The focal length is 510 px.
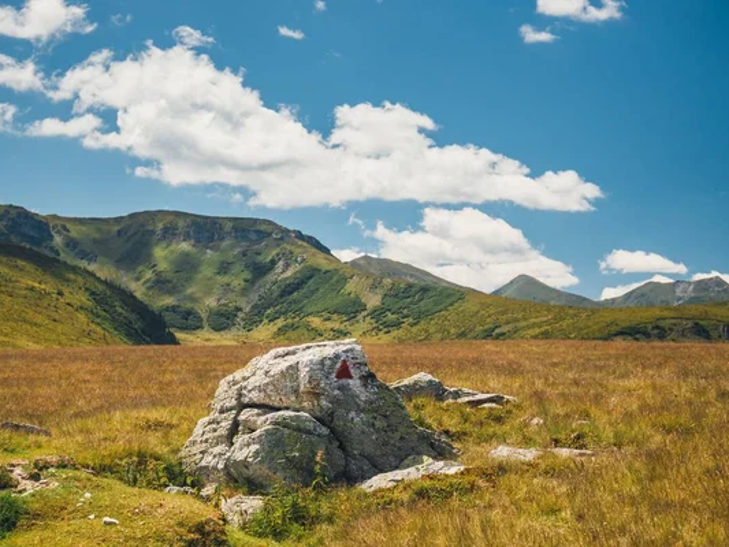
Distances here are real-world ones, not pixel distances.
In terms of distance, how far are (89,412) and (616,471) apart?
571 inches

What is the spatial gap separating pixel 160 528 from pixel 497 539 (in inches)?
168

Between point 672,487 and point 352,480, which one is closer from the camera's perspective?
point 672,487

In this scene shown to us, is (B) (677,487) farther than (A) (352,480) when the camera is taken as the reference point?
No

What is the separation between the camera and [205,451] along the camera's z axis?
11482 millimetres

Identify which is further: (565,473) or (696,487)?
(565,473)

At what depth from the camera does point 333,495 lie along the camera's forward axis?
9.28m

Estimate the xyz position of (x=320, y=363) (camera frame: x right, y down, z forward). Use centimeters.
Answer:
(-102, 210, 1189)

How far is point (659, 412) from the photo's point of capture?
13183mm

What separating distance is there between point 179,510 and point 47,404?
506 inches

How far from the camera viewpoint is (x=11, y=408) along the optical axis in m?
16.2

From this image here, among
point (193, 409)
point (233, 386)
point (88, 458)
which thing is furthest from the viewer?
point (193, 409)

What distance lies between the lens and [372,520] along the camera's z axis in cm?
726

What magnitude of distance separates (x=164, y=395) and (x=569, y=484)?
49.1 feet

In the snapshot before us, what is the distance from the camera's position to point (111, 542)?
6.14 metres

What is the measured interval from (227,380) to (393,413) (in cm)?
460

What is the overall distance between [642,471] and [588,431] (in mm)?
4697

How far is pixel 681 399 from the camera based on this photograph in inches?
590

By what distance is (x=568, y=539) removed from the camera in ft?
18.9

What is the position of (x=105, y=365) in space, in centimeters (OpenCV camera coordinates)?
(-1526, 549, 2980)

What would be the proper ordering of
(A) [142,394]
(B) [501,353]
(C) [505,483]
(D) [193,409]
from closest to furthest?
(C) [505,483] < (D) [193,409] < (A) [142,394] < (B) [501,353]

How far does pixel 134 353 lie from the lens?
39.7 meters

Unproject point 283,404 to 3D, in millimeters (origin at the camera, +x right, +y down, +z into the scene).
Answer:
(-1867, 3027, 11760)
